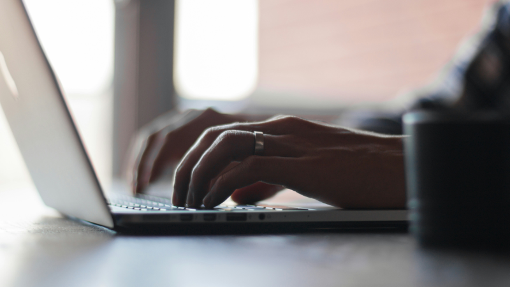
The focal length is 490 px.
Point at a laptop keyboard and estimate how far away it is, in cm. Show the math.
Pixel: (167, 206)
Edges: (108, 202), (305, 210)
Span in pixels = √((305 - 108)² + (210 - 202)²) = 197 px
True span ≈ 12.5 cm
Distance = focal length × true span / span in pixels = 490 × 12.5 / 197 = 31.1 cm
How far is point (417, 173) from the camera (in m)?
0.198
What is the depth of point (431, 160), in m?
0.195
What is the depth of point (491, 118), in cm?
18.9
